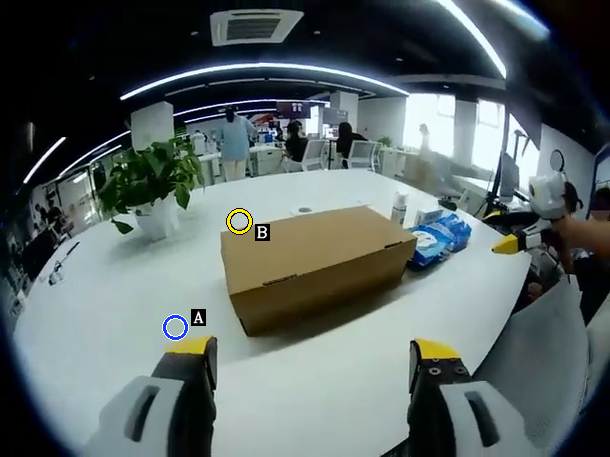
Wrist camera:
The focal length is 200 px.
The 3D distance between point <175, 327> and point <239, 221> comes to 38 centimetres.
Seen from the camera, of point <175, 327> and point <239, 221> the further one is point <239, 221>.
